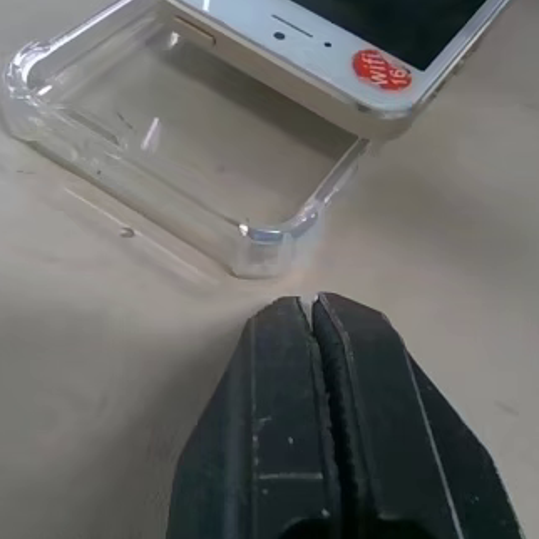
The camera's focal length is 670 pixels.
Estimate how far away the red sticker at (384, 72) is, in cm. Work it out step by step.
Actual size ≈ 1.1 cm
Edges: (353, 57), (408, 84)
Size in pixels = √((408 − 353)² + (84 − 57)²) = 61 px
Depth = focal length × actual size / size in pixels = 670 × 1.1 / 61 = 12.1 cm
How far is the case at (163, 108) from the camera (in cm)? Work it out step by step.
Actual size ≈ 5.8 cm
Edges: (53, 38), (326, 211)
Size in pixels = √((326 − 53)² + (211 − 38)²) = 323 px
Depth = focal length × actual size / size in pixels = 670 × 5.8 / 323 = 12.0 cm
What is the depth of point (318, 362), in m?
0.082
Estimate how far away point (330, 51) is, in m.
0.114
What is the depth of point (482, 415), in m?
0.098
